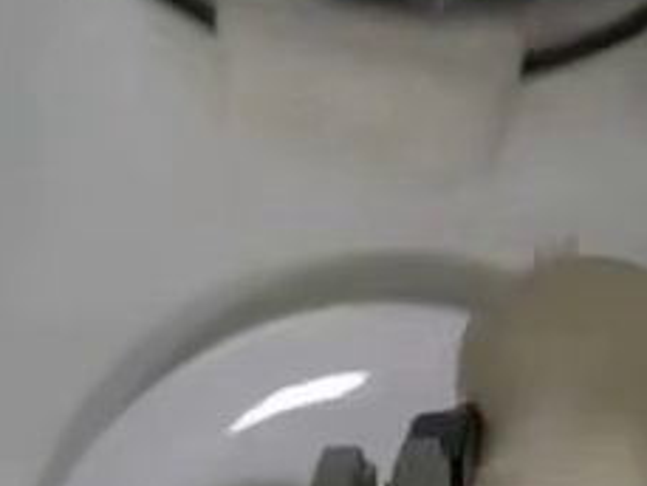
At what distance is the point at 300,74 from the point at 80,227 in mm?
219

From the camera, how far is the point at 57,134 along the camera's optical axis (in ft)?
1.513

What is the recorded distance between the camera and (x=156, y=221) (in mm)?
455

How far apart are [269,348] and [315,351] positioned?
0.063ft

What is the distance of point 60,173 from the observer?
0.459 meters

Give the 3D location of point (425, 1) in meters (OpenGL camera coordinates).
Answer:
(0.034, 0.080, -0.311)

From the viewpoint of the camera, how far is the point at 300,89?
26.6 cm

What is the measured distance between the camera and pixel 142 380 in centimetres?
44.7

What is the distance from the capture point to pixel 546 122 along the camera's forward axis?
1.489 ft

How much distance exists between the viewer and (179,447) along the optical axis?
425mm

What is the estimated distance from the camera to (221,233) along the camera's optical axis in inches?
17.85

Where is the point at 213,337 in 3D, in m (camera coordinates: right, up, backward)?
(-0.047, -0.042, -0.448)

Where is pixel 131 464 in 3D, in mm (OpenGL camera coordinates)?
(-76, -92, -422)

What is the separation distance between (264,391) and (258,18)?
208mm

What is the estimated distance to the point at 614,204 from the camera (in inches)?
17.64
